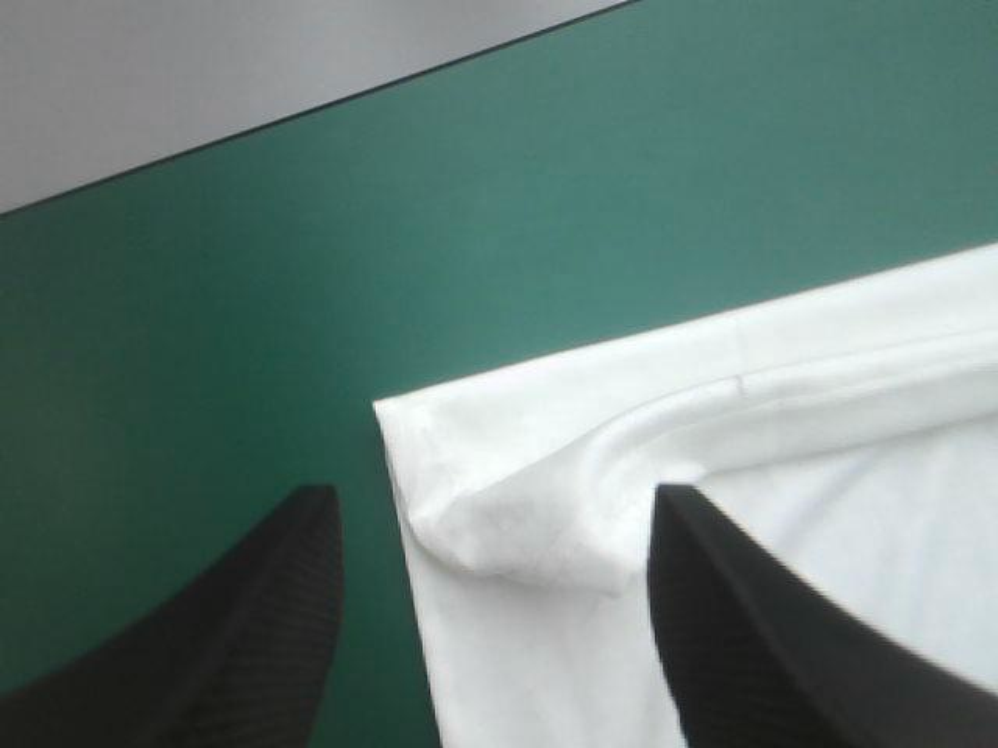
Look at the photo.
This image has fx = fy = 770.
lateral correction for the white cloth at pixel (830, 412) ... Right
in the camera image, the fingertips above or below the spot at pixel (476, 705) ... Above
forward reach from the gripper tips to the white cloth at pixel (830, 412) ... 0.14 meters
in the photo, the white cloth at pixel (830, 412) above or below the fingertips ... Above
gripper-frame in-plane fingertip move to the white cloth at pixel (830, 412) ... Right 0.12 meters, then down 0.05 meters
